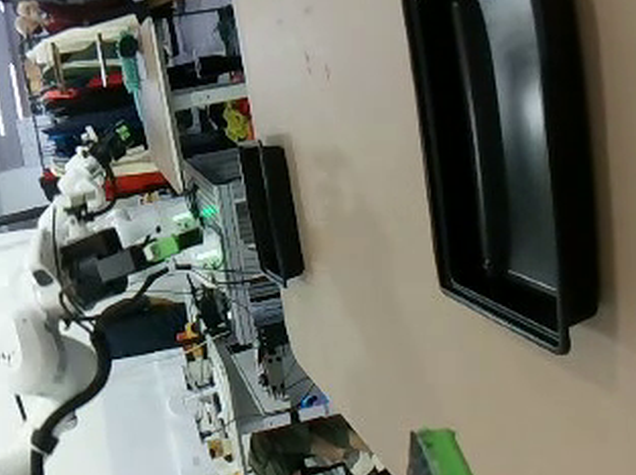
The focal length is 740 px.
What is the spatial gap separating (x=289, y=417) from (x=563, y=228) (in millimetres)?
2841

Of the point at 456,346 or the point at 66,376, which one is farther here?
the point at 66,376

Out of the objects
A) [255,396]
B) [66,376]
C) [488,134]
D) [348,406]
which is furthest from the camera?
[255,396]

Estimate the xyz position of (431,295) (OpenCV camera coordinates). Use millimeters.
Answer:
(87, 43, 551)

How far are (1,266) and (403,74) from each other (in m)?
4.15

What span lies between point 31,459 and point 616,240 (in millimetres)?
782

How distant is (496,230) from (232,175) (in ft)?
7.78

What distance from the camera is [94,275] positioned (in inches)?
35.49

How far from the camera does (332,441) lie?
3.02 m

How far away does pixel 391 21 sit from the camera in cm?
51.9

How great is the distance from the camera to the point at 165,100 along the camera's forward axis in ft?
7.78

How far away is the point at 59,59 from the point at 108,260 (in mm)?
3158

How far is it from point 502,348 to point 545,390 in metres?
0.05

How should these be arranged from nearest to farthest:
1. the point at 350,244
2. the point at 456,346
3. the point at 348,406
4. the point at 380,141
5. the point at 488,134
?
1. the point at 488,134
2. the point at 456,346
3. the point at 380,141
4. the point at 350,244
5. the point at 348,406

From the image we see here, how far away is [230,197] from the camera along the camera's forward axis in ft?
8.38

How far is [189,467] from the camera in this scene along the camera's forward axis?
2.67m

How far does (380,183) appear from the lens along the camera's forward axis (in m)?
0.61

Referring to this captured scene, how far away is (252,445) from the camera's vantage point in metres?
2.88

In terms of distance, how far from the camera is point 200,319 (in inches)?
111.69

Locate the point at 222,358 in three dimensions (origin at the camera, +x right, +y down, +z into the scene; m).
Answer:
(-0.357, 0.456, 2.732)

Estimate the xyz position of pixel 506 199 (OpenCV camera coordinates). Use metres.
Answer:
(0.109, -0.022, 0.416)

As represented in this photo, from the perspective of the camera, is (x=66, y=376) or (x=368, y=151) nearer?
(x=368, y=151)
